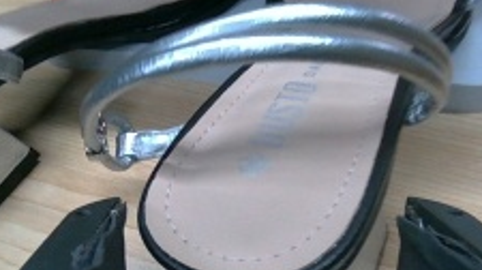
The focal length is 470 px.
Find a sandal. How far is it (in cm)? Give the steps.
Position in the image: (262, 226)
Edge pixels: (121, 68), (391, 166)
Size in the image = sqrt((391 - 121)^2 + (166 - 68)^2) = 287 px
Physical size: about 5.7 cm
Depth = focal length * physical size / size in the image = 470 * 5.7 / 287 = 9.3 cm
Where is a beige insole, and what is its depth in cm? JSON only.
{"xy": [251, 198], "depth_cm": 9.7}
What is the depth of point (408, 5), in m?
0.17
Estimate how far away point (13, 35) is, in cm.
18.7
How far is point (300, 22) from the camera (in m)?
0.08
